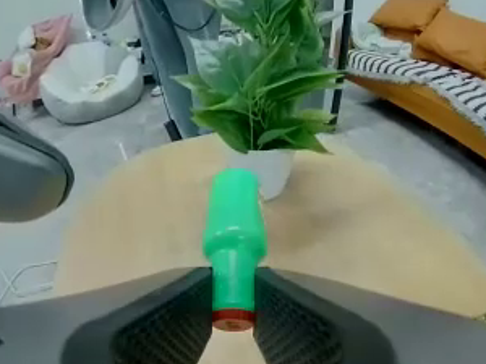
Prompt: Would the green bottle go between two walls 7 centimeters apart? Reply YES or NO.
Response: YES

